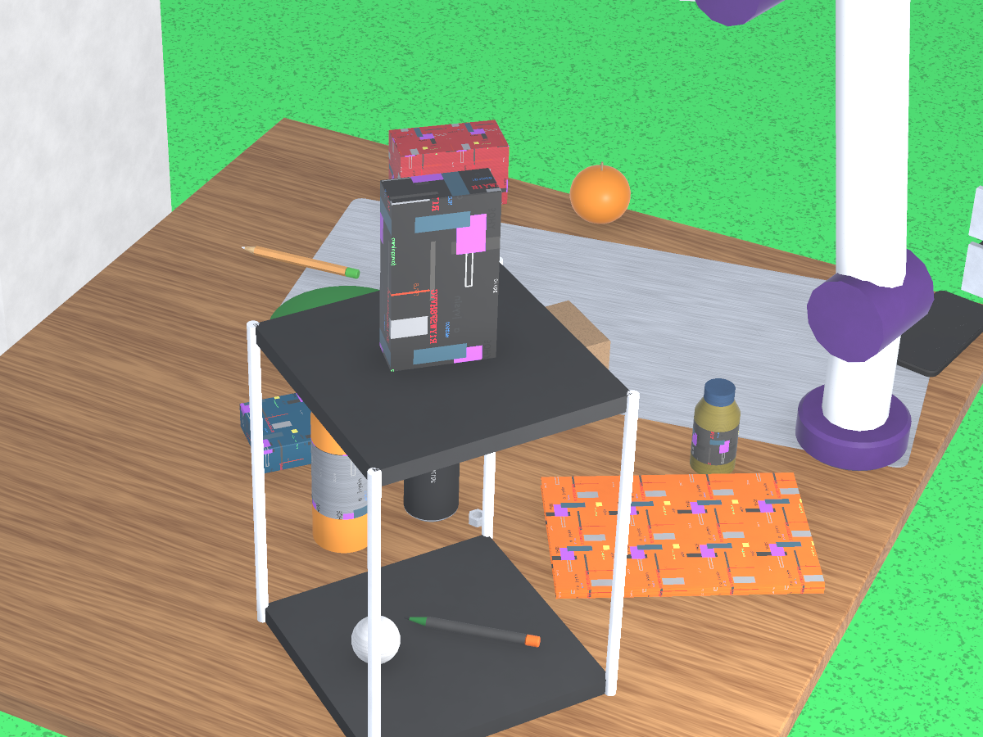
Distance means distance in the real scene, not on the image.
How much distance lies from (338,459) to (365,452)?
0.346 metres

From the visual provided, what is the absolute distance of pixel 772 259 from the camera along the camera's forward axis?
267.5cm

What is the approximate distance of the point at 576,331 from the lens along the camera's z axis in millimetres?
2386

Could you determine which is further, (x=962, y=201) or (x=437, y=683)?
(x=962, y=201)

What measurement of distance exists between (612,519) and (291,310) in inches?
18.59

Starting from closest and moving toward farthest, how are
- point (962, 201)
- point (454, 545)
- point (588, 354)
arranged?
point (588, 354) < point (454, 545) < point (962, 201)

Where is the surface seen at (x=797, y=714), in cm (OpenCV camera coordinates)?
(27.0, 30.6, 208.5)

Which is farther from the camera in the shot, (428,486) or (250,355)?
(428,486)

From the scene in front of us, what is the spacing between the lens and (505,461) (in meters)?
2.346

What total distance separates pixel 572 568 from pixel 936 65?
3079 mm

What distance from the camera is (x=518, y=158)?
4648 mm

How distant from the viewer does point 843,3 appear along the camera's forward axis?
212.6 centimetres

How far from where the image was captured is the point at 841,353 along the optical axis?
228.5 centimetres

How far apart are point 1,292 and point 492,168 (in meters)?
1.327

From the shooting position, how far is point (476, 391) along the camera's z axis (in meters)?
1.887

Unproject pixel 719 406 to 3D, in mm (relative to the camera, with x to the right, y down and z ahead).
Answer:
(222, 37, 2295)

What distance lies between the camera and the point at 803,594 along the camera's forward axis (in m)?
2.189
